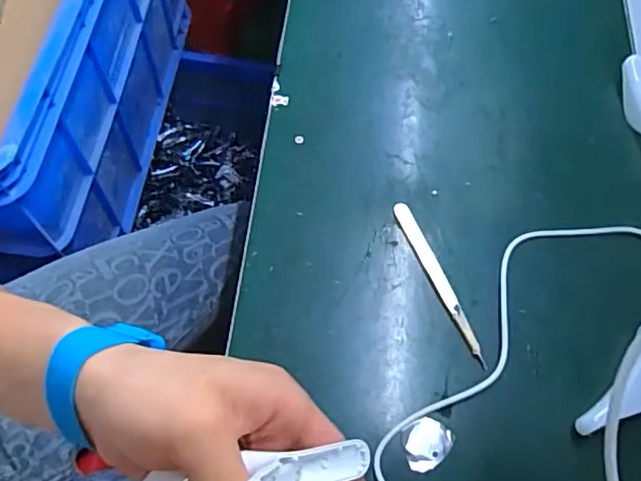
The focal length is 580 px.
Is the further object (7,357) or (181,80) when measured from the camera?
(181,80)

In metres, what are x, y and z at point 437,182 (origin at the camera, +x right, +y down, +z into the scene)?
(0.087, -0.043, 0.437)

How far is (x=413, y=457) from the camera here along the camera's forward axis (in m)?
0.353

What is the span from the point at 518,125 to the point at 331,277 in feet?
0.659

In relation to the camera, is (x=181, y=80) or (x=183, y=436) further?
(x=181, y=80)

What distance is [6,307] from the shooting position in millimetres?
311

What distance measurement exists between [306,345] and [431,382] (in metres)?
0.084

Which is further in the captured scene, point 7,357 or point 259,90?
point 259,90

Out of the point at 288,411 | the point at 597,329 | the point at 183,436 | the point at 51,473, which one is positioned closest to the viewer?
the point at 183,436

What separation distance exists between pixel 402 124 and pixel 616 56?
0.206m

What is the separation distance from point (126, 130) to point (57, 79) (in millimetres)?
229

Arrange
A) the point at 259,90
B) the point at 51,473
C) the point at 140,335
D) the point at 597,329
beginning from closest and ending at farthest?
the point at 140,335 < the point at 597,329 < the point at 51,473 < the point at 259,90

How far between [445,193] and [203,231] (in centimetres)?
31.3

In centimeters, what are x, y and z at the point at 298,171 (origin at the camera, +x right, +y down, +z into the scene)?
(-1.7, -5.2, 44.2)

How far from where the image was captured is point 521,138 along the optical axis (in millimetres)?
459

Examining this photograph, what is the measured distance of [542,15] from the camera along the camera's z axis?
1.707 feet

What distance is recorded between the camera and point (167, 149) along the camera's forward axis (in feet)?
3.581

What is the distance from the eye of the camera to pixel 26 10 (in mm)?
744

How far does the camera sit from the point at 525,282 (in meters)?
0.406

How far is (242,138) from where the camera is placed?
3.753 feet

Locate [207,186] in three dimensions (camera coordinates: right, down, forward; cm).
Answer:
(-20.7, -9.9, 107.6)

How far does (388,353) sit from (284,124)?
19.7cm

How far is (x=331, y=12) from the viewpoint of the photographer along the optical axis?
515 mm
